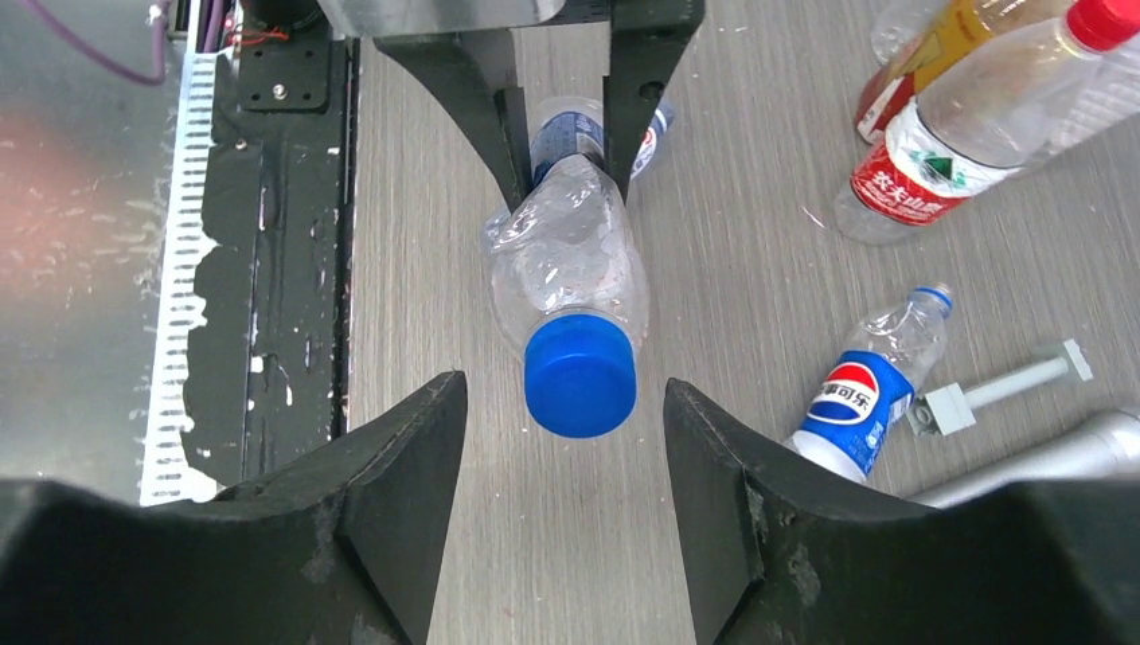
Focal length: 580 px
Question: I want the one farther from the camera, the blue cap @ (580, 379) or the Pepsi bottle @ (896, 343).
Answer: the Pepsi bottle

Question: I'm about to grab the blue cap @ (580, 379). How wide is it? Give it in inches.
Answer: 1.2 inches

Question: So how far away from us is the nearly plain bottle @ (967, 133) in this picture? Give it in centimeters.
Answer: 34.5 centimeters

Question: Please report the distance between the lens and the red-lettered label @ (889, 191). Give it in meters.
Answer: 0.414 meters

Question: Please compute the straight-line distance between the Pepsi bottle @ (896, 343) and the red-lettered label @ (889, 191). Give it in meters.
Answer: 0.110 meters

